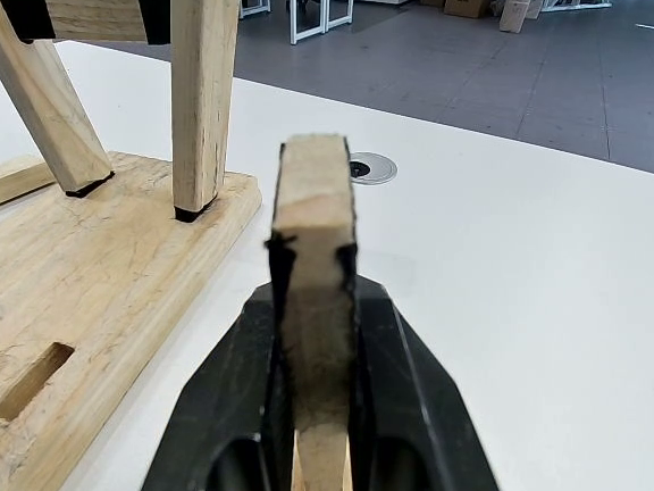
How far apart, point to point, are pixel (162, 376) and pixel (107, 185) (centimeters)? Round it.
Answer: Estimated: 15cm.
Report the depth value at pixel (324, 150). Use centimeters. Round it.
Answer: 7cm or so.
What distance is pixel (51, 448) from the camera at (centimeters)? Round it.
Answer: 12cm.
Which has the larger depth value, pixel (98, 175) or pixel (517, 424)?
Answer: Pixel (98, 175) is farther.
